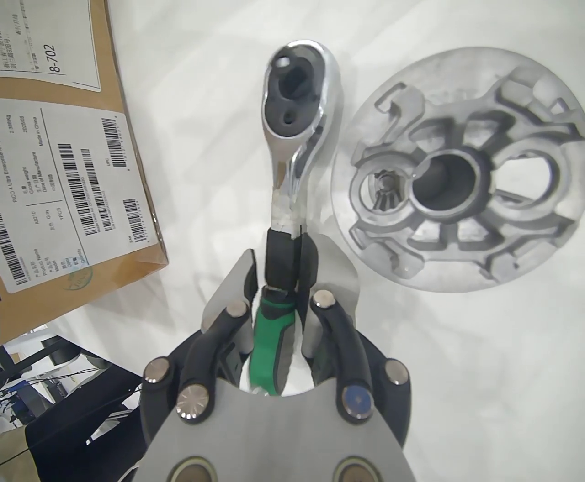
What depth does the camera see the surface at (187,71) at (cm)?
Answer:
12.7 cm.
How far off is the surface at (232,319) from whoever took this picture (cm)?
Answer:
The depth is 8.2 cm.
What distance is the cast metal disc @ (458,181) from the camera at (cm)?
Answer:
Roughly 5.0 cm from the viewpoint.
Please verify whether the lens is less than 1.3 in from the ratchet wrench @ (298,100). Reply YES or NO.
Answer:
NO
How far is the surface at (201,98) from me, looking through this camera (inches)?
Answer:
It's 5.1 in away.
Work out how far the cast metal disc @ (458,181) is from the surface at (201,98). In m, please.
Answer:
They're about 0.141 m apart.
